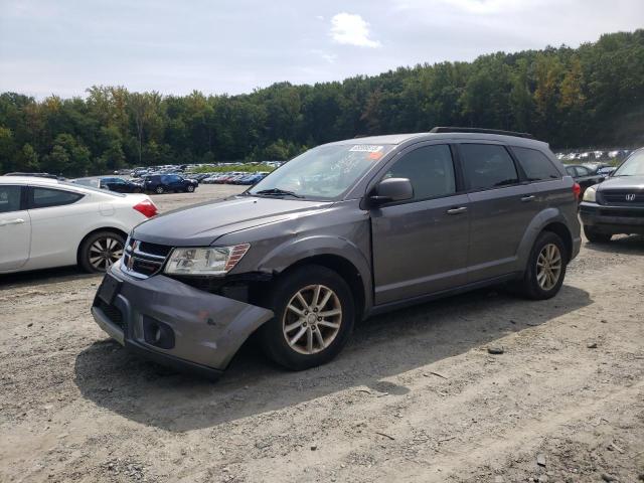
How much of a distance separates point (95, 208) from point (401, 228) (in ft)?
16.8

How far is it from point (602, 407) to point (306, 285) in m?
2.12

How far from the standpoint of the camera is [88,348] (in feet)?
16.0

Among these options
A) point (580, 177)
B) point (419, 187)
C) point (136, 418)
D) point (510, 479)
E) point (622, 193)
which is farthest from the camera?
point (580, 177)

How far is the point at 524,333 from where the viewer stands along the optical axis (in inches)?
201

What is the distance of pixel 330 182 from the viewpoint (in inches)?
193

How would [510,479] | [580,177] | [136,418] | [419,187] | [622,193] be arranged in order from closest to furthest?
[510,479] < [136,418] < [419,187] < [622,193] < [580,177]

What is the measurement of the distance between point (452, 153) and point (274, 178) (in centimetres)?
174

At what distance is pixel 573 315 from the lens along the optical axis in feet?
18.5

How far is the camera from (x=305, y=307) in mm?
4176

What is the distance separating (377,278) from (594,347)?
191 centimetres

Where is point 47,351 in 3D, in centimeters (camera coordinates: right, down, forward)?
(-235, 94, 484)

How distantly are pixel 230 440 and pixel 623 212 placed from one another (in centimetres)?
839

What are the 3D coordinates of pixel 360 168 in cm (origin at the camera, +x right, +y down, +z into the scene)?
(34, -63, 489)

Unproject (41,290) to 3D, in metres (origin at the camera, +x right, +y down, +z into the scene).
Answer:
(-3.56, 0.62, 7.18)

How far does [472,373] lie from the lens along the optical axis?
420 cm

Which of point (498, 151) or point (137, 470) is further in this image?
point (498, 151)

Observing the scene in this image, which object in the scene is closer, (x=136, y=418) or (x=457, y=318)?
(x=136, y=418)

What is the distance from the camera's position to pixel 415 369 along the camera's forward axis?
14.1ft

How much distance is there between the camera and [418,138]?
17.1ft

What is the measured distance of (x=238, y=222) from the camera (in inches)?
164

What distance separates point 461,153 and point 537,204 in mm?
1173
